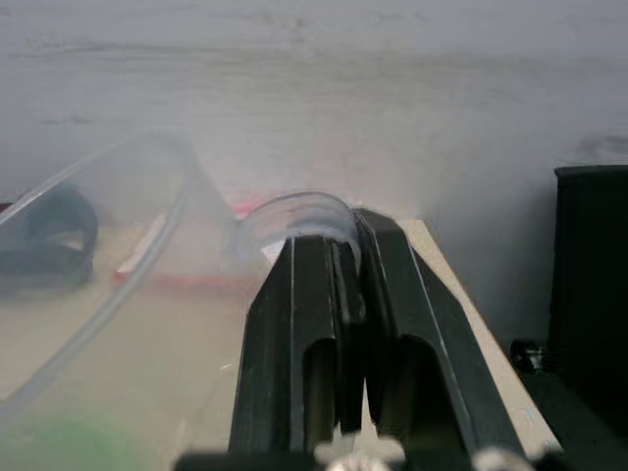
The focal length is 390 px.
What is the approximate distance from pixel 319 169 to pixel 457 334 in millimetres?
545

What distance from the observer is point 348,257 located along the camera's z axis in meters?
0.075

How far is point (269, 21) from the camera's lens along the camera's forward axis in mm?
512

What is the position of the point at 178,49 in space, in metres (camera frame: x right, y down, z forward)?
(-0.187, -0.251, 0.525)

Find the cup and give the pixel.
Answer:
[117, 286]

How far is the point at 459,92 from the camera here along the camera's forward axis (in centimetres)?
55.7

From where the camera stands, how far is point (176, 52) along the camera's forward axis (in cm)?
52.6

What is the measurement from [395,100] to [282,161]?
190mm

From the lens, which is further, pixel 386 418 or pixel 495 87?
pixel 495 87

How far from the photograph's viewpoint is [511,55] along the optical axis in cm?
53.7

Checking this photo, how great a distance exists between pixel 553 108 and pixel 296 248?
64.8cm

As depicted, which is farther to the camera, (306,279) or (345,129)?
(345,129)

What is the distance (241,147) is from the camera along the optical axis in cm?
57.1

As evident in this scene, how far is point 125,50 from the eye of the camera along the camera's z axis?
52.5 cm

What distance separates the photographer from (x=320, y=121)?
0.567 m

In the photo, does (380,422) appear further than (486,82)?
No

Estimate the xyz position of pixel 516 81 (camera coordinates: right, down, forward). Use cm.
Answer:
(29.5, -21.8, 55.3)

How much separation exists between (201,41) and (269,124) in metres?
0.141
